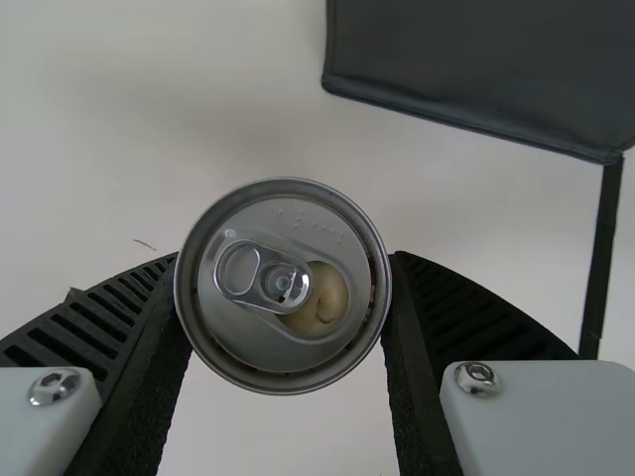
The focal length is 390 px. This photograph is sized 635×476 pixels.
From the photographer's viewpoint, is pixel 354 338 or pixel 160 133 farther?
pixel 160 133

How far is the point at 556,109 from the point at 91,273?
44.0 centimetres

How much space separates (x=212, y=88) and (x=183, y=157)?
7.8cm

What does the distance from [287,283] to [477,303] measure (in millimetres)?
45

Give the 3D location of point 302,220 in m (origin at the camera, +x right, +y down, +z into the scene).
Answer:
(-0.004, -0.004, 0.102)

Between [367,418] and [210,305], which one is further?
[367,418]

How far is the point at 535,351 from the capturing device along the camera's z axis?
75 millimetres

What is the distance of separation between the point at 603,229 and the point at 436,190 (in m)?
0.162

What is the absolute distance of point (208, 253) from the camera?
10.0cm

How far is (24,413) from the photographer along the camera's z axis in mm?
59

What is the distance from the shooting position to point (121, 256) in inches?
14.12

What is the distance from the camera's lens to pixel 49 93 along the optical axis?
0.392 m

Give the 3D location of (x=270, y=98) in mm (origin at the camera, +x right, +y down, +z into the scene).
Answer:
(-48, -140, 392)

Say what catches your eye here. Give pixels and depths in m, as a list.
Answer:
- can (333, 238): 0.101 m

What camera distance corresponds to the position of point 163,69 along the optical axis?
398mm

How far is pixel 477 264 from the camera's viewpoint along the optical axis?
1.176 feet

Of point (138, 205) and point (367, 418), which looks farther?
point (138, 205)

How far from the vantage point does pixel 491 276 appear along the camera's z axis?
14.02 inches
